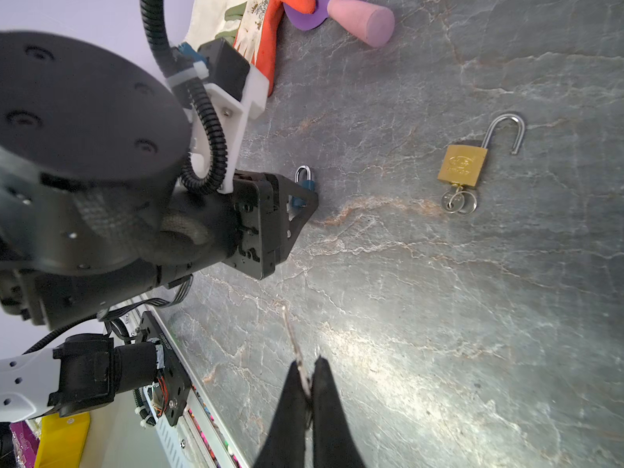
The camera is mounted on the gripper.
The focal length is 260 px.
Q: So is the point at 384,101 further from the camera than 12 centimetres, would you say? Answer yes or no.
A: yes
Q: Let me know the depth of the point at 434,175. Tell me briefly.
A: The point at 434,175 has a depth from the camera of 19.9 centimetres.
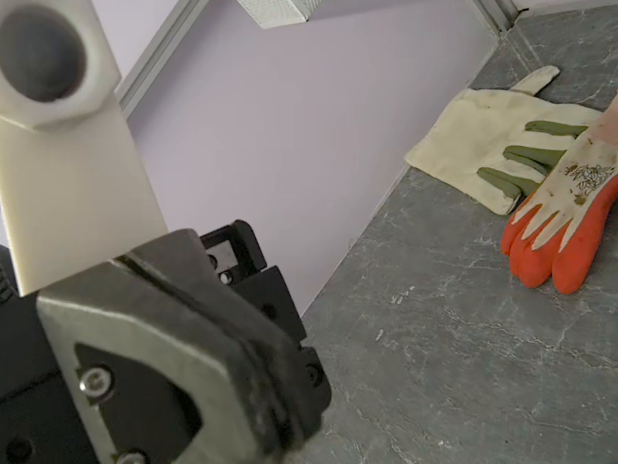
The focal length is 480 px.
Q: So is the point at 401,248 further from the camera than 40 centimetres, would you say? Answer yes or no.
A: yes
Q: Let me know the depth of the point at 594,259. Tell me briefly.
A: The point at 594,259 has a depth from the camera of 46.8 centimetres.
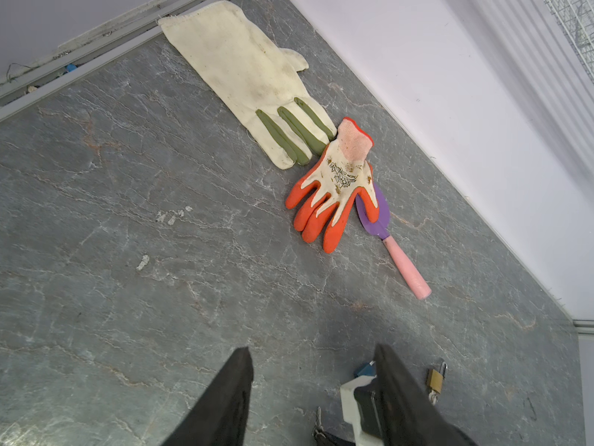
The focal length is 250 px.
Q: So is the point at 384,164 further from the camera than 30 centimetres, would you say? Answer yes or no.
A: yes
Q: Let me know the depth of the point at 351,126. Tell me briefly.
A: The point at 351,126 has a depth from the camera of 42.2 centimetres.
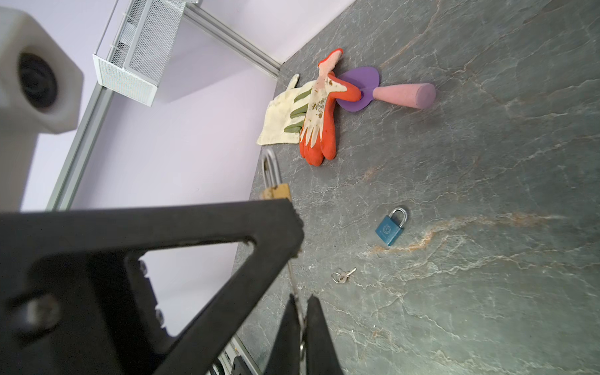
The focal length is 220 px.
Q: So is the point at 552,180 further from the camera than 10 centimetres, would you say? Answer yes or no.
A: yes
Q: Let me know the depth of the point at 315,262. Tell me briefly.
A: The point at 315,262 has a depth from the camera of 36.5 centimetres.
